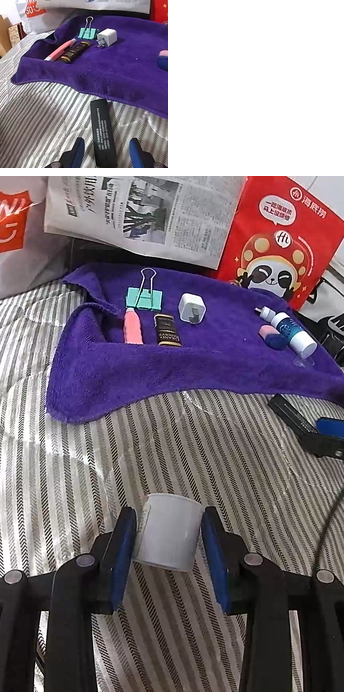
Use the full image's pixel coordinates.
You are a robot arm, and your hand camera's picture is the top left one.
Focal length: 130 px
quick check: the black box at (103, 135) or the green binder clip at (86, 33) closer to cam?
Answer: the black box
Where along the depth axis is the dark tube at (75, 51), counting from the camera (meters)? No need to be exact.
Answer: 0.23 meters
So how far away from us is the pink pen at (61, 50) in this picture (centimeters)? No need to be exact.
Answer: 25 centimeters
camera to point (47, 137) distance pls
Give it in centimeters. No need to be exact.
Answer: 14 centimeters
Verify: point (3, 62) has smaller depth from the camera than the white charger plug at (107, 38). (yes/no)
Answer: no
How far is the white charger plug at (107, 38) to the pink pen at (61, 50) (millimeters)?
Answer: 93 millimeters
